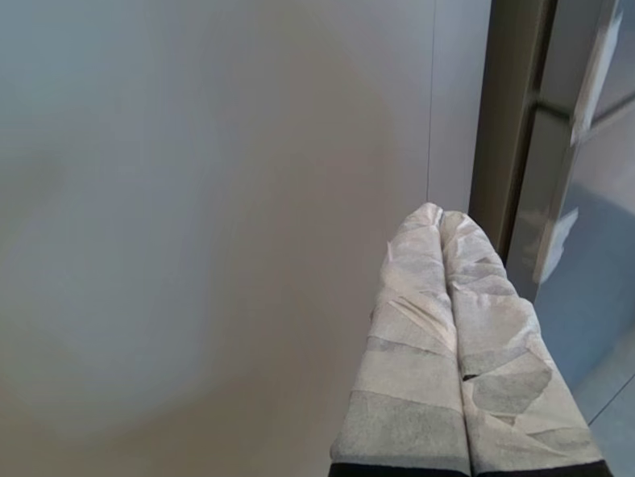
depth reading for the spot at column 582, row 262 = 0.636m
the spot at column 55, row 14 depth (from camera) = 0.255m
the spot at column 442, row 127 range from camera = 0.466m
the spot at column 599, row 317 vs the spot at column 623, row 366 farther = The spot at column 623, row 366
